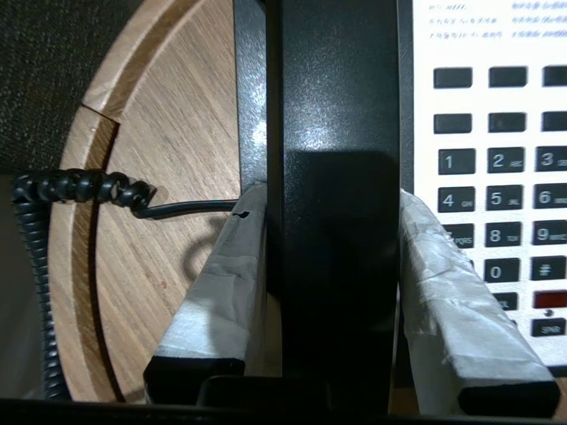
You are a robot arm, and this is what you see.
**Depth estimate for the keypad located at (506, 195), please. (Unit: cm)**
About 17.0 centimetres

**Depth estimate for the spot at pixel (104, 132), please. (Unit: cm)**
About 19.4 centimetres

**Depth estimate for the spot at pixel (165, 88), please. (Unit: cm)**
About 19.4 centimetres

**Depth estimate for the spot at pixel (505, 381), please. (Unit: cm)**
About 5.6 centimetres

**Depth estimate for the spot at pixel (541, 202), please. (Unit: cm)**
About 16.9 centimetres

